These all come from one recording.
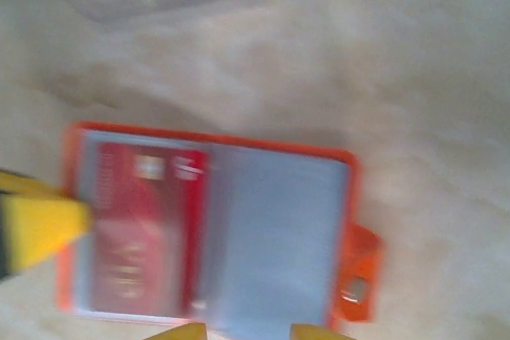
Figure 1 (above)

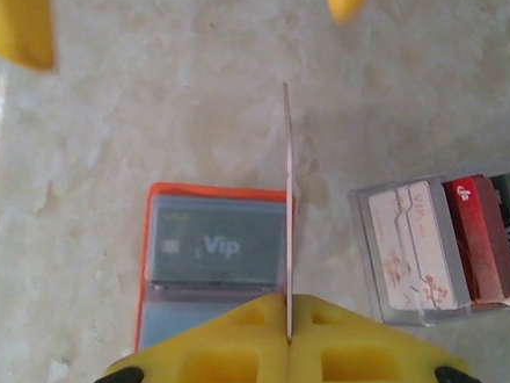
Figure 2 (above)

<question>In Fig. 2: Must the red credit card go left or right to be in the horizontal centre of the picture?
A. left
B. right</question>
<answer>A</answer>
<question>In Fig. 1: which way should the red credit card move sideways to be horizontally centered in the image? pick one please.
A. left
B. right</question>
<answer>B</answer>
